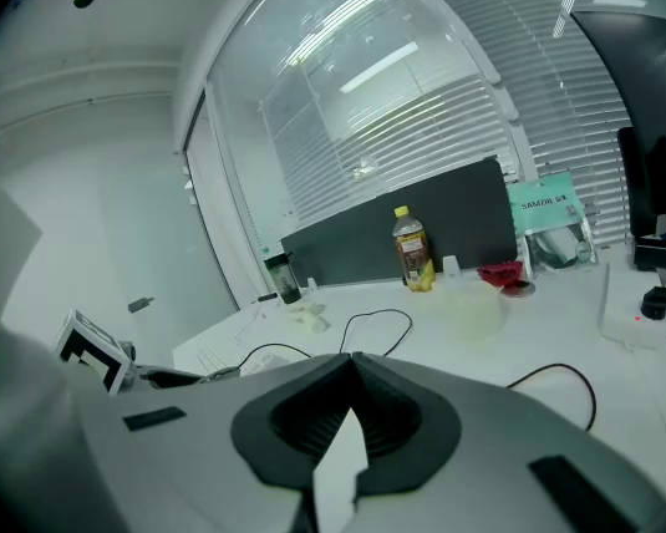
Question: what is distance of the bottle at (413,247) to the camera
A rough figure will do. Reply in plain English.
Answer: Looks like 39 cm.

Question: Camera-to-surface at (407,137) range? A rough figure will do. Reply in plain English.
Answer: It's 43 cm away.

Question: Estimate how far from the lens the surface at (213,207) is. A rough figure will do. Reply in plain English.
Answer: The depth is 193 cm.

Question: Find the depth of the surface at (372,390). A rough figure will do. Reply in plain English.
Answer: It's roughly 8 cm from the lens.

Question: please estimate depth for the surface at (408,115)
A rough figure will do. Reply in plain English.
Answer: Depth: 40 cm.

